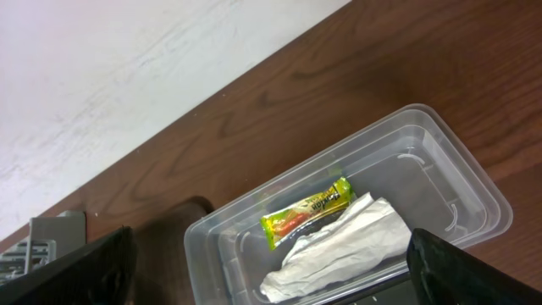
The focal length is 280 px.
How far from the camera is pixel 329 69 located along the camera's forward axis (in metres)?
0.444

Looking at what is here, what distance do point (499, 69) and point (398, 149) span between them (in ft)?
0.502

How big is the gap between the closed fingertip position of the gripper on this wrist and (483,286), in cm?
5.9

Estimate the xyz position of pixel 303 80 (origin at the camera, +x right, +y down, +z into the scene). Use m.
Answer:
(0.059, -0.119, 0.461)

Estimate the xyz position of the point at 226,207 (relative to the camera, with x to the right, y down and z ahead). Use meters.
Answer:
(-0.051, 0.068, 0.336)

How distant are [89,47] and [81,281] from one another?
16.72 inches

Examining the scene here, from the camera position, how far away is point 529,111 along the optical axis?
11.99 inches

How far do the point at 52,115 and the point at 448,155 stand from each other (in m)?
0.597

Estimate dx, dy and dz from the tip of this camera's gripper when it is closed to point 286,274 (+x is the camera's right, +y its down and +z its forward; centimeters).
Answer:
(2.3, 12.2, 25.3)

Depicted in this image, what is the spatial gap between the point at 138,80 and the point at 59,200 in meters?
0.455

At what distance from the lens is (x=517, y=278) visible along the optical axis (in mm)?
267

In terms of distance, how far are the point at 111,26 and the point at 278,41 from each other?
0.261m

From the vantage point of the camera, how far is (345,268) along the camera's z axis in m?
0.323

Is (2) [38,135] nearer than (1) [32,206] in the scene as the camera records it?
Yes

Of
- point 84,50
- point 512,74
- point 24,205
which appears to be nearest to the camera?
point 512,74

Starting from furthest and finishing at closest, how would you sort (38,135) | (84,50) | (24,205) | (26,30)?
(24,205)
(38,135)
(84,50)
(26,30)

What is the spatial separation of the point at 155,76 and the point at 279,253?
353 mm

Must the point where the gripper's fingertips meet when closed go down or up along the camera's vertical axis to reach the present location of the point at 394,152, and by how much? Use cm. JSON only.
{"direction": "up", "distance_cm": 3.3}

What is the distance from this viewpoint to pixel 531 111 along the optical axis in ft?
0.997

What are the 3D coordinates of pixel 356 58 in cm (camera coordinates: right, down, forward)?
(13.7, -14.6, 42.8)

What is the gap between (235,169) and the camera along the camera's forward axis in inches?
18.52

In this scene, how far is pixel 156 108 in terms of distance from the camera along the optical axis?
533mm

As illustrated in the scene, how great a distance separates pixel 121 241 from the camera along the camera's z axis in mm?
89

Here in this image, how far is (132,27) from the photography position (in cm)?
38.9

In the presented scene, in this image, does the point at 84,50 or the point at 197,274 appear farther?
the point at 84,50

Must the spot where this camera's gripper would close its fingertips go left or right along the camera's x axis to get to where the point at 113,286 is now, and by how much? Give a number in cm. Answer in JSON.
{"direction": "left", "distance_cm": 4.8}

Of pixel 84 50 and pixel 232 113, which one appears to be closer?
pixel 84 50
